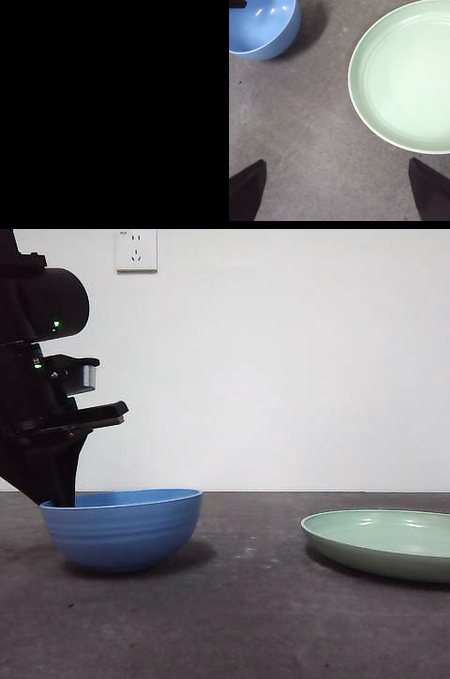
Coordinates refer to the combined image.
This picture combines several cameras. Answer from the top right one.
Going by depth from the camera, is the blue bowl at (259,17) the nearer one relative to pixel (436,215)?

no

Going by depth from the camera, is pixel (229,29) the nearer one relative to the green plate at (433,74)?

no

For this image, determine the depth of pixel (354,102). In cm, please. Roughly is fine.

Estimated at 32 cm.

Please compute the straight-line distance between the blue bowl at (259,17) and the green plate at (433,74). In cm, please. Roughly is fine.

I get 29 cm.

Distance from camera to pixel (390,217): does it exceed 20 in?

no

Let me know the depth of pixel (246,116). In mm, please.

Maybe 391 mm.

